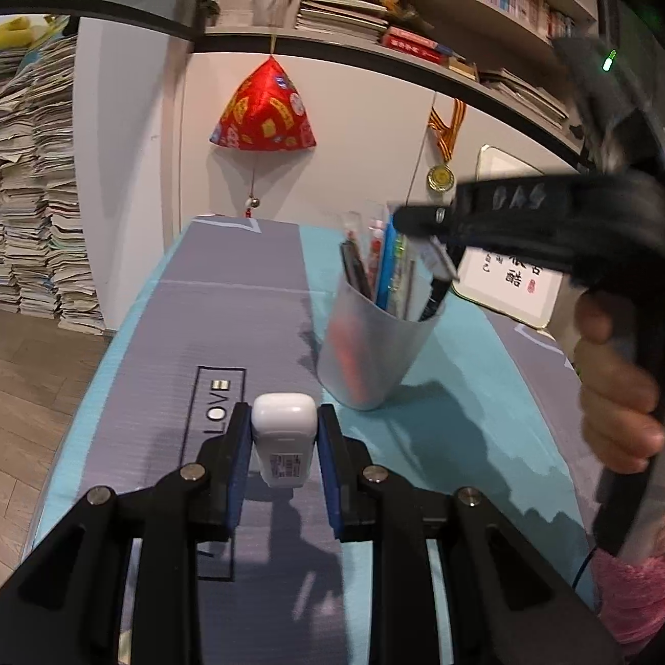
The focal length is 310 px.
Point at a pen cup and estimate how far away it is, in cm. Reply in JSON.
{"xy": [370, 349], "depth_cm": 19.9}
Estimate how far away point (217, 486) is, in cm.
7.4
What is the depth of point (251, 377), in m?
0.247
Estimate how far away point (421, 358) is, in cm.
29.4
